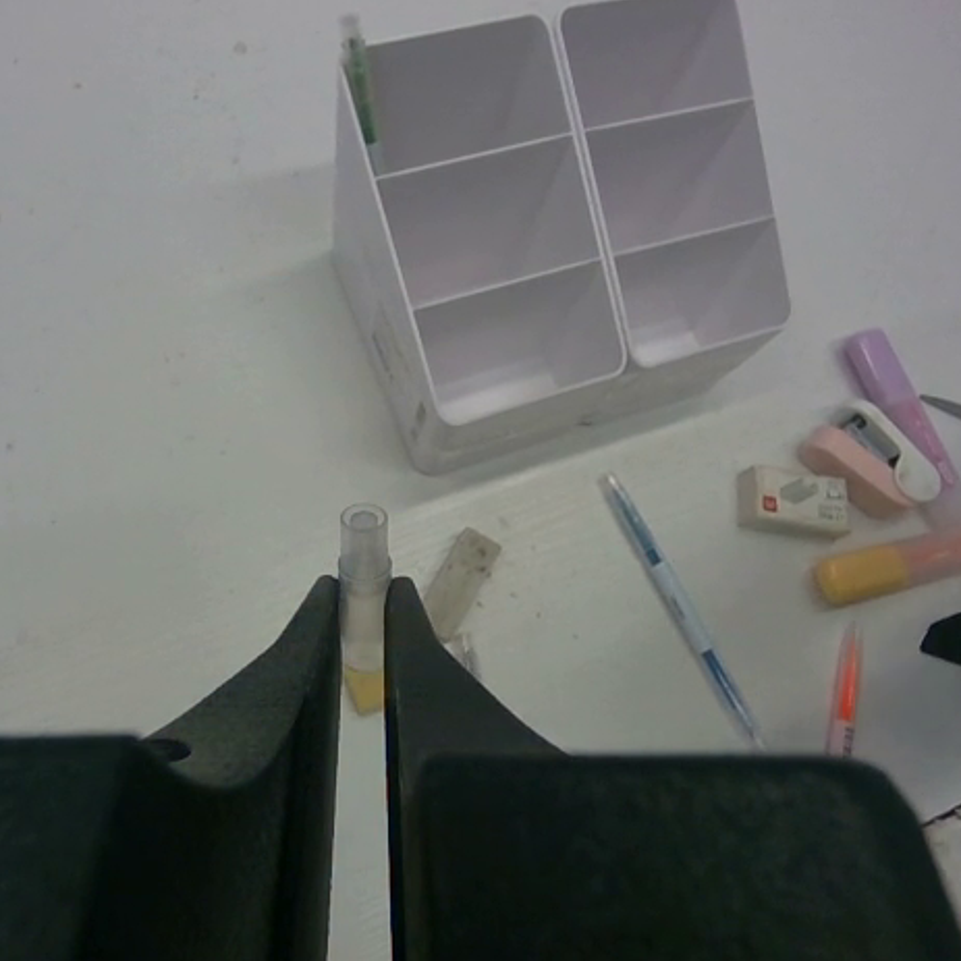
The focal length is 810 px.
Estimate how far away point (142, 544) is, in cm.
38.3
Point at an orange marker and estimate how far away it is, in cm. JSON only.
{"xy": [849, 661], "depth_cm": 41.0}
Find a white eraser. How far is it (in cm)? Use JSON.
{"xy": [785, 501], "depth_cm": 41.8}
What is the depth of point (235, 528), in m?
0.391
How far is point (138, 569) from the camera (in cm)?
37.9
